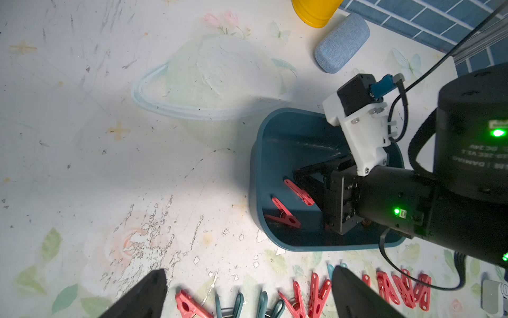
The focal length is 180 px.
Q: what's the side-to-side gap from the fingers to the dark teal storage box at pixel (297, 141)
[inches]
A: right: 3.2
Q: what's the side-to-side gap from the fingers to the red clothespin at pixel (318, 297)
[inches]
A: right: 4.1
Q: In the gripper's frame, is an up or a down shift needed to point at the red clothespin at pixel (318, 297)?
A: down
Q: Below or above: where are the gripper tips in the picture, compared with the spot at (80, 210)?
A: Below.
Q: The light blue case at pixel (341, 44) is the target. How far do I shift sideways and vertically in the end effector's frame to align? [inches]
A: right: 6.8; up: 5.2
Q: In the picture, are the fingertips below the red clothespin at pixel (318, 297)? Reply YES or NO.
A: NO.
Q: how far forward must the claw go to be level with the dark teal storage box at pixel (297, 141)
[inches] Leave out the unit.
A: 8.8
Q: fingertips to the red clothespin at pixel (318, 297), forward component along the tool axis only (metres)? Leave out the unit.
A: 0.092
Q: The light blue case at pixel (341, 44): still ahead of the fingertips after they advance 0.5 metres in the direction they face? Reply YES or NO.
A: NO.
